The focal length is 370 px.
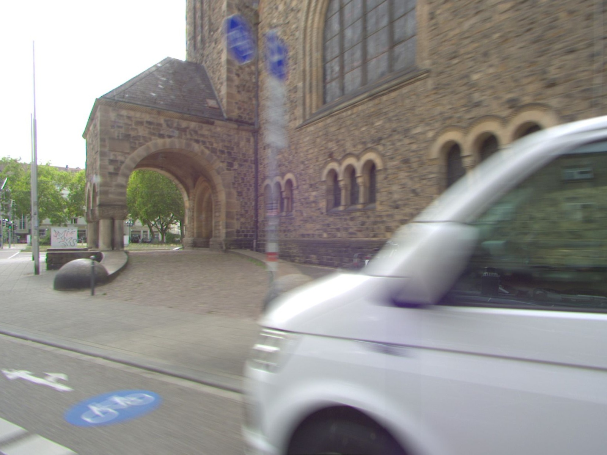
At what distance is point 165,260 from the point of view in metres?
15.1

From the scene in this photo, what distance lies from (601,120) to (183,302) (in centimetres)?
832

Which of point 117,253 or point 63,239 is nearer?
point 117,253

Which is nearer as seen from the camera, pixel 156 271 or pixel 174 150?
pixel 156 271

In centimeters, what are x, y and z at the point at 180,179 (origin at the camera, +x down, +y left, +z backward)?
(-287, 755, -2364)

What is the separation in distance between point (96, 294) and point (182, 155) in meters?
11.7

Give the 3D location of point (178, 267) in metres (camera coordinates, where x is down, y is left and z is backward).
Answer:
(1.37, 4.40, -13.48)

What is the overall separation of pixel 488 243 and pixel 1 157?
105792mm

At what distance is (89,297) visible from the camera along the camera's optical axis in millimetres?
9071

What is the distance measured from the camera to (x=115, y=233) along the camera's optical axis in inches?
657

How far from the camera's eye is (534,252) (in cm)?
127

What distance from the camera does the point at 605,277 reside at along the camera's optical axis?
7.76ft

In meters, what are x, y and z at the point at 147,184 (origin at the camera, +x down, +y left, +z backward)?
(-6.89, 25.93, -64.05)

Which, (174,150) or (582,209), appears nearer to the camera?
(582,209)

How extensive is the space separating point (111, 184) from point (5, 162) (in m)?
87.6

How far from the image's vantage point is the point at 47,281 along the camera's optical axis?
38.1ft

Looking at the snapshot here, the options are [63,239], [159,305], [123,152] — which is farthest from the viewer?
[63,239]

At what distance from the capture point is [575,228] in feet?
4.00

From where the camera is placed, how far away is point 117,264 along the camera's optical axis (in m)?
12.7

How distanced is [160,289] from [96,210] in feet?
36.6

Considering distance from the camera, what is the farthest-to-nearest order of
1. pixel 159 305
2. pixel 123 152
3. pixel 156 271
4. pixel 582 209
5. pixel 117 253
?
pixel 123 152 > pixel 117 253 > pixel 156 271 > pixel 159 305 > pixel 582 209

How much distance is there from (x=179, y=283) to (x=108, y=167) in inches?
324

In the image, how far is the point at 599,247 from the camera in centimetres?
121
